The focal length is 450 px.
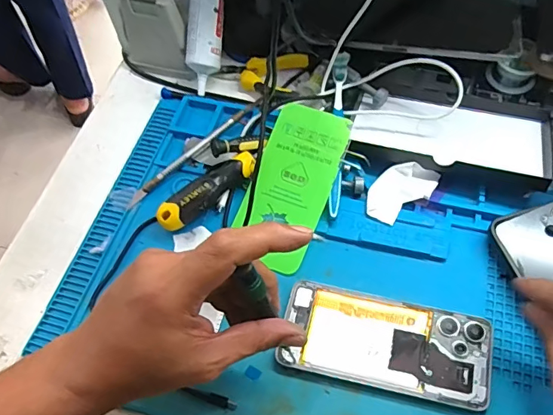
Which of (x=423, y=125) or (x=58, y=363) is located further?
(x=423, y=125)

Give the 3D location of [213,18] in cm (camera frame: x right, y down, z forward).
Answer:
(-6.4, -19.3, 50.1)

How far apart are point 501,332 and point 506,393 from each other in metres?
0.050

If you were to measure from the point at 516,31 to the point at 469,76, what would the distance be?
60mm

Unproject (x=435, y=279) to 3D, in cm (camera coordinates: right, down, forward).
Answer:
(14.2, 6.5, 39.2)

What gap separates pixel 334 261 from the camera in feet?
1.333

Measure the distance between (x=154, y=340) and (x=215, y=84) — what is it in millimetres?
356

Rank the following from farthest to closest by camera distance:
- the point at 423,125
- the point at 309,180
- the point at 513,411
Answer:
the point at 423,125, the point at 309,180, the point at 513,411

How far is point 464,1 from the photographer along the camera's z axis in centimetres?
56.4

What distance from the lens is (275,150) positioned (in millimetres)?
439

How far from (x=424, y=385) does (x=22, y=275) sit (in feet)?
1.173

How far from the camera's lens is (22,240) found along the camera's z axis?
0.438 m

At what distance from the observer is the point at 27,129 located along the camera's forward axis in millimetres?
1552

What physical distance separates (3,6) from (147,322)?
1.357m

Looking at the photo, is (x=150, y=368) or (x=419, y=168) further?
(x=419, y=168)

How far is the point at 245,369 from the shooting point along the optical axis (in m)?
0.353

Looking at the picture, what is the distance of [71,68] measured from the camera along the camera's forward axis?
1441 mm

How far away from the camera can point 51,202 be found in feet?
1.509

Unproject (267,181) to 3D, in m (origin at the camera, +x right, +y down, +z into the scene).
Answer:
(-0.008, -0.022, 0.431)

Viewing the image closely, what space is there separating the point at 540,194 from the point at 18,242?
48.6 centimetres

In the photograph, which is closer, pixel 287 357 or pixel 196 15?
pixel 287 357

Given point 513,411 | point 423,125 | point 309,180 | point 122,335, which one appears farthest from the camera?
point 423,125

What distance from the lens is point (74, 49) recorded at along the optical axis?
4.523ft
